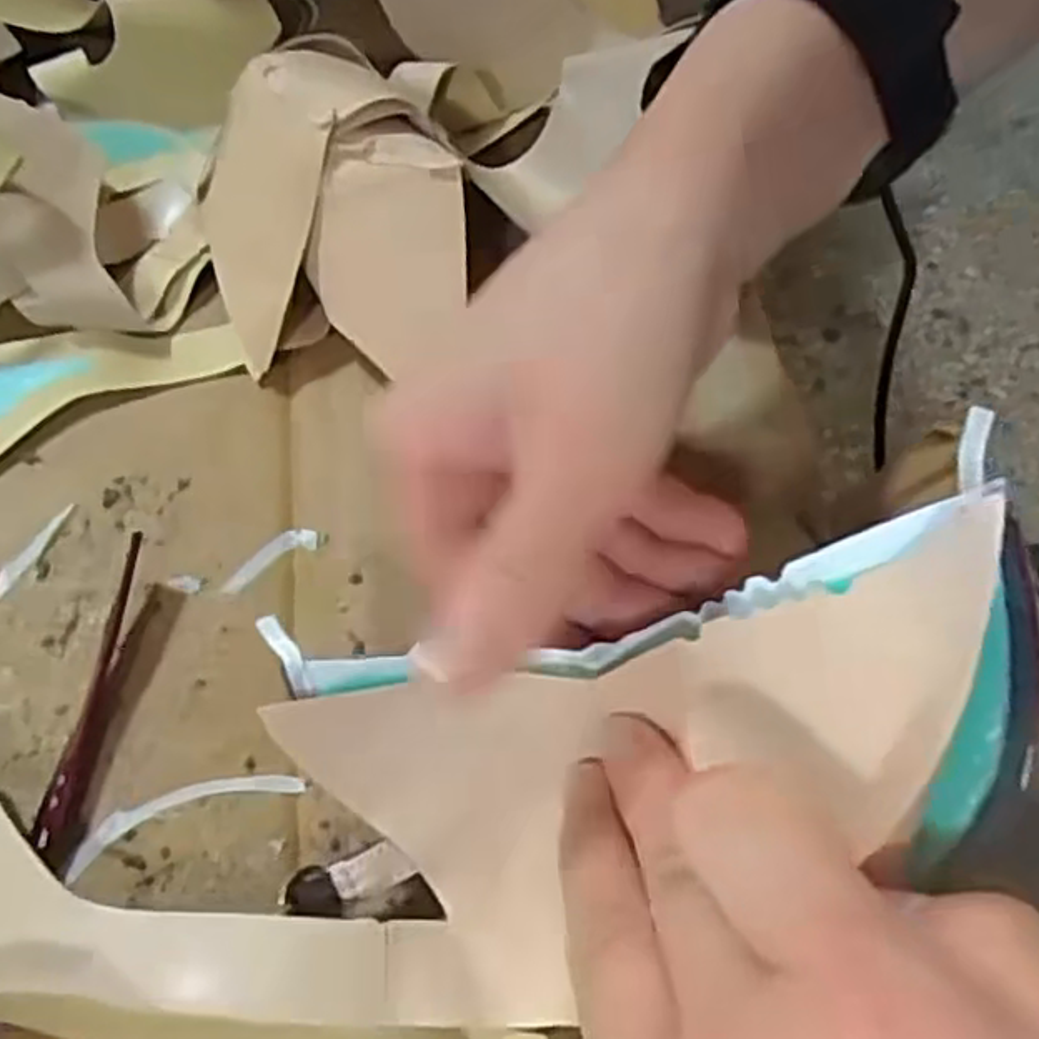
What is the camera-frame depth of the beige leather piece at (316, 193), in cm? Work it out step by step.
Edge pixels: (263, 54), (261, 377)
Actual size parallel to the image plane ~ 9.5 cm
Size in the image = sqrt((263 - 261)**2 + (377 - 54)**2) = 323 px
Focal length ~ 1040 px
Depth = focal length * actual size / size in the image = 1040 * 9.5 / 323 = 30.6 cm
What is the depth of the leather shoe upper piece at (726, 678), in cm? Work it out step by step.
Edge pixels: (289, 759), (1007, 484)
Actual size parallel to the image plane ~ 14.4 cm
Size in the image = sqrt((1007 - 289)**2 + (759 - 484)**2) = 769 px
Depth = focal length * actual size / size in the image = 1040 * 14.4 / 769 = 19.5 cm
